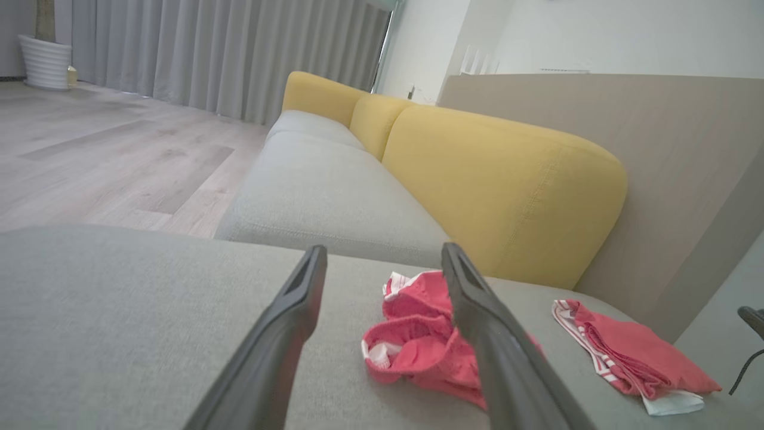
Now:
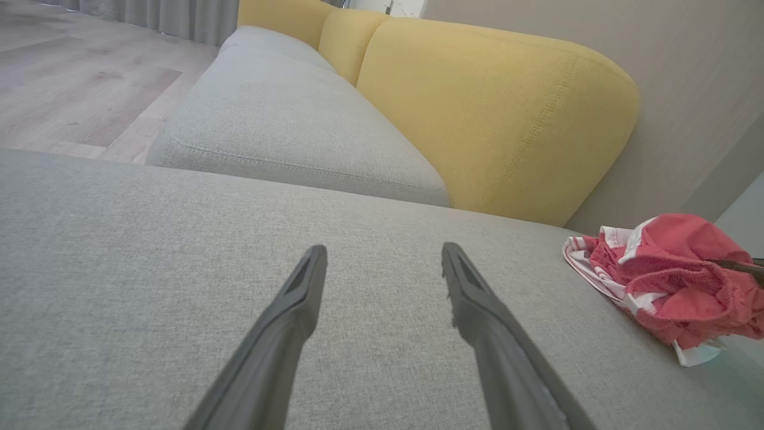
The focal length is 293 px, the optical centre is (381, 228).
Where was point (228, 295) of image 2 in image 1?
hidden
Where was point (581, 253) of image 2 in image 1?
[568, 312]
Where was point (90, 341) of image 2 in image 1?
[215, 358]
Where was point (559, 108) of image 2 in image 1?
[550, 187]
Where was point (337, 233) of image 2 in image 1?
[362, 294]
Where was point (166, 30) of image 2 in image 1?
[222, 112]
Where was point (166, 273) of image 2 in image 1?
[253, 319]
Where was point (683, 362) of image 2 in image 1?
[651, 411]
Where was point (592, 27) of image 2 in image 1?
[583, 114]
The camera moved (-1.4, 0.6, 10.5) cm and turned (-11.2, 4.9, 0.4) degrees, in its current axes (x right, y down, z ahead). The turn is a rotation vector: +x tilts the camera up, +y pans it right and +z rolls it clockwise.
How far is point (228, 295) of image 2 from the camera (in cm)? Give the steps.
In image 1: hidden, so can't triangulate
Estimated depth ≈ 18.1 cm
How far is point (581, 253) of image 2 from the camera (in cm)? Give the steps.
In image 1: (568, 312)
Lens distortion: small
With the camera's turn undone = (568, 312) rotated by (11.2, -4.9, -0.4) degrees = (529, 249)
Shift in x = 529 - 581 = -52 px
Pixels from centre = 529 - 381 = 148 px
Depth = (focal length · move right - pixels from centre · move ahead) / shift = (293 · (-1.4) - 148 · 10.5) / (-52) = (-410.2 - 1554) / (-52) = -1964.2 / (-52) = 37.8 cm
